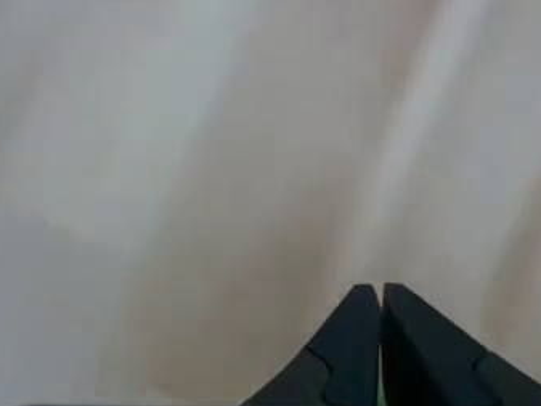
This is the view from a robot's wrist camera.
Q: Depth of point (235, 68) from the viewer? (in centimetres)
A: About 14.4 cm.
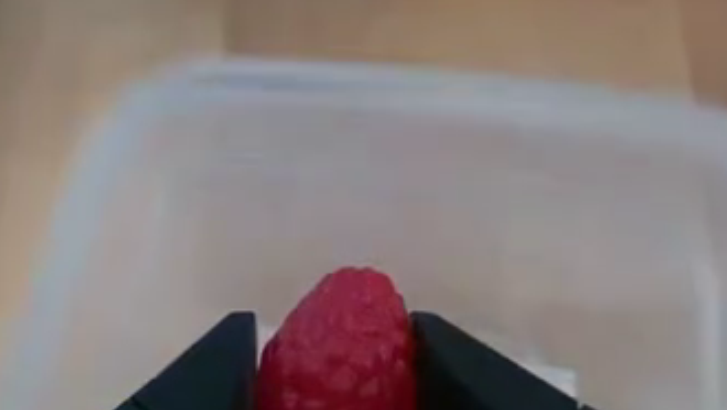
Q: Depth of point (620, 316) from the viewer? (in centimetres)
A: About 20.1 cm.
